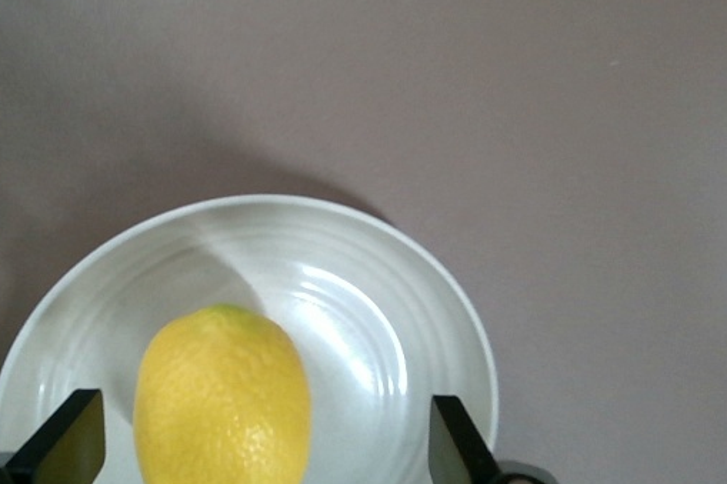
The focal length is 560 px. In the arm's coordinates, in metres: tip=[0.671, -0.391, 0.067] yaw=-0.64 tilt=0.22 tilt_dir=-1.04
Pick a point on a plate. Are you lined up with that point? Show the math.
Plate: at (382, 326)
Going straight down, the gripper lands at: (263, 403)
Gap right in the picture ≈ 0.057 m
Gap up in the picture ≈ 0.001 m
Picture right, in the arm's axes = (cos(yaw), sin(yaw)) = (cos(-0.64), sin(-0.64)) = (0.802, -0.597)
Picture up, in the arm's axes = (-sin(yaw), cos(yaw)) = (0.597, 0.802)
Move = gap right · picture right + gap up · picture up = 0.057 · (0.802, -0.597) + 0.001 · (0.597, 0.802) = (0.046, -0.033) m
Goal = tip + move = (0.671, -0.391) + (0.046, -0.033) = (0.717, -0.424) m
Length of the move = √(0.046² + (-0.033)²) = 0.057 m
Lined up (within 0.02 m)? 0.057 ≥ 0.02, so no
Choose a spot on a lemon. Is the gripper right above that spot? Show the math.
Lemon: at (223, 397)
Going straight down, the gripper lands at: (263, 403)
Gap right in the picture ≈ -0.012 m
Gap up in the picture ≈ 0.003 m
Picture right, in the arm's axes = (cos(yaw), sin(yaw)) = (cos(-0.64), sin(-0.64)) = (0.802, -0.597)
Picture up, in the arm's axes = (-sin(yaw), cos(yaw)) = (0.597, 0.802)
Move = gap right · picture right + gap up · picture up = -0.012 · (0.802, -0.597) + 0.003 · (0.597, 0.802) = (-0.008, 0.010) m
Goal = tip + move = (0.671, -0.391) + (-0.008, 0.010) = (0.663, -0.381) m
Length of the move = √((-0.008)² + 0.010²) = 0.013 m
Lined up (within 0.02 m)? 0.013 < 0.02, so yes
